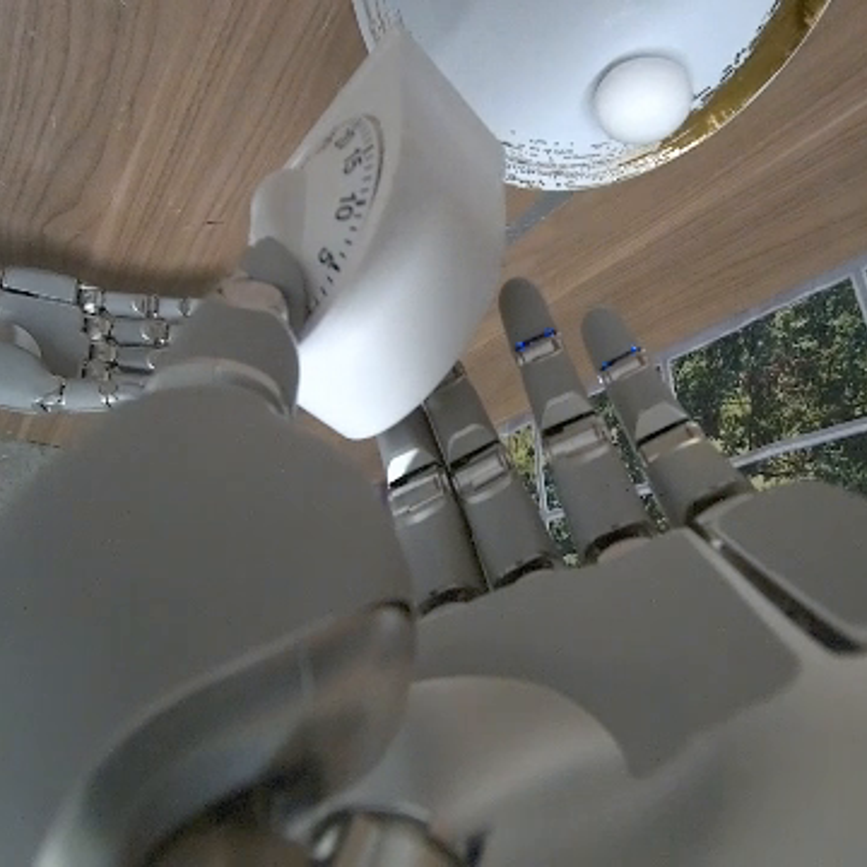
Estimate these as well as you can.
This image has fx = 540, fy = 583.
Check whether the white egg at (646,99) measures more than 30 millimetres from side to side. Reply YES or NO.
YES

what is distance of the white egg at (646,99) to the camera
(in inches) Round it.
13

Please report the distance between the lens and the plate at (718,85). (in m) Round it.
0.34

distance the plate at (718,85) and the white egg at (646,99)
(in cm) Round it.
6

